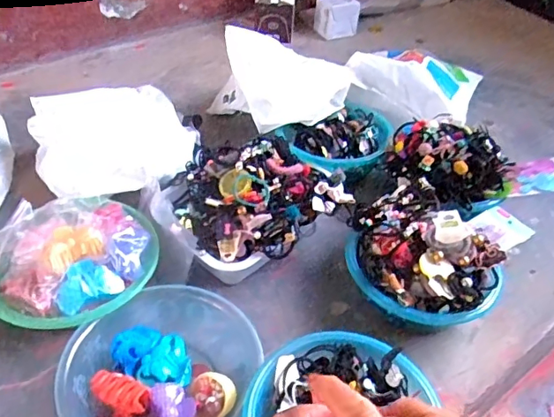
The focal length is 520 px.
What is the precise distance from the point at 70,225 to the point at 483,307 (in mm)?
599

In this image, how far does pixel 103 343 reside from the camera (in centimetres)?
67.2

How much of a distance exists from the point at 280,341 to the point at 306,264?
126 millimetres

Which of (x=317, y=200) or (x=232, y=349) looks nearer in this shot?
(x=232, y=349)

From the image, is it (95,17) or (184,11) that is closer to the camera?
(95,17)

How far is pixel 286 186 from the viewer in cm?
82.3

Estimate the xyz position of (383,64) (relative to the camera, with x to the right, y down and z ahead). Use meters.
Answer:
(0.223, -0.300, 1.080)

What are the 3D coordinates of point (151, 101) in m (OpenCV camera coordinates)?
(-0.252, -0.215, 1.033)

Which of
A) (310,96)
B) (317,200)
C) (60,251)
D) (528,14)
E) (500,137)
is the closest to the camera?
(60,251)

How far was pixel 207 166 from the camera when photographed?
81.6 cm

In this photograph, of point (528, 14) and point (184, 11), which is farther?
point (528, 14)

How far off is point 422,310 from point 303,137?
0.416 metres

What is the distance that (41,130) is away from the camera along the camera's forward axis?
0.921 metres

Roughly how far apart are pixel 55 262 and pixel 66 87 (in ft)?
2.714

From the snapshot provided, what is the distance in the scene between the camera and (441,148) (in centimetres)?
86.0

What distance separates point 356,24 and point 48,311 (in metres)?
1.241

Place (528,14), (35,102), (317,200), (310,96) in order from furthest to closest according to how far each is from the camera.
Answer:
(528,14) → (310,96) → (35,102) → (317,200)

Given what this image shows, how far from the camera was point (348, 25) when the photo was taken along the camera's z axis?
5.008 ft

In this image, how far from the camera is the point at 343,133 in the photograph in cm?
99.4

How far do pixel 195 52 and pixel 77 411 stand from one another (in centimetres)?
119.4

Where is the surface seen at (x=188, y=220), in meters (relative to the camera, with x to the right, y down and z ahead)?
(-0.132, 0.018, 0.769)

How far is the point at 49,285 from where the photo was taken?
2.211ft

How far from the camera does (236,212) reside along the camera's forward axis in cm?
76.1
